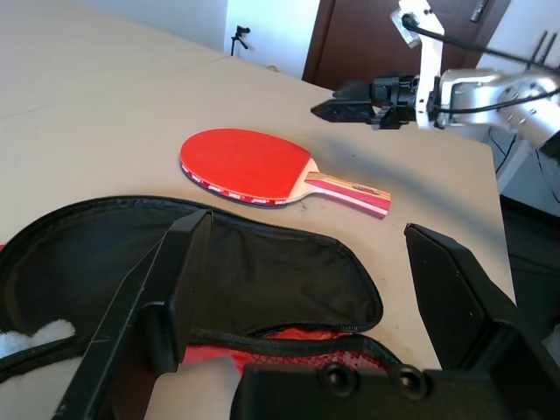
nearest pick (the surface at x=458, y=249, the surface at x=321, y=337): the surface at x=458, y=249
Euclidean distance the surface at x=227, y=393 to the surface at x=21, y=228: 21.6cm
the surface at x=31, y=252-the surface at x=227, y=393 closer to camera: the surface at x=227, y=393
depth to the surface at x=125, y=372: 6.7cm
distance from camera to the surface at x=28, y=312: 22.8cm
the surface at x=21, y=228 distance from viewpoint: 28.4cm
